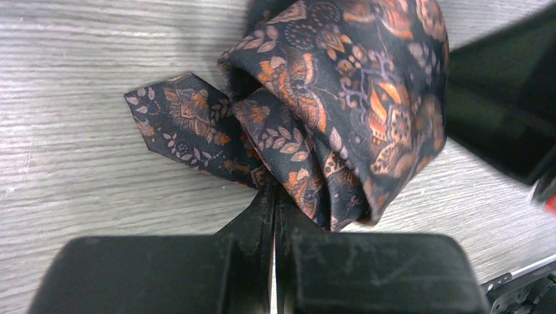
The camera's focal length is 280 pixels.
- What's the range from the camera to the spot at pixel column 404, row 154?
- Relative to the camera, the spot at pixel column 404, row 154 sits at a depth of 10.4 centimetres.
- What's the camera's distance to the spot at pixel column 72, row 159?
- Looking through the camera, the spot at pixel column 72, row 159 is about 11.0 centimetres away.
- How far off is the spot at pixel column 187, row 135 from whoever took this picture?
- The distance from the camera to the spot at pixel column 187, row 135 is 12.1 centimetres.
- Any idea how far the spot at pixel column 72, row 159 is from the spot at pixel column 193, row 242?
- The Euclidean distance from the spot at pixel column 72, row 159 to the spot at pixel column 193, row 242 measures 10.4 centimetres.
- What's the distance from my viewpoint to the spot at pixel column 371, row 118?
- The z-distance from the camera to the spot at pixel column 371, row 118 is 9.4 centimetres.
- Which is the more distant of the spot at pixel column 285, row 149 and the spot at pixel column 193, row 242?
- For the spot at pixel column 285, row 149 versus the spot at pixel column 193, row 242, the deeper object is the spot at pixel column 285, row 149.
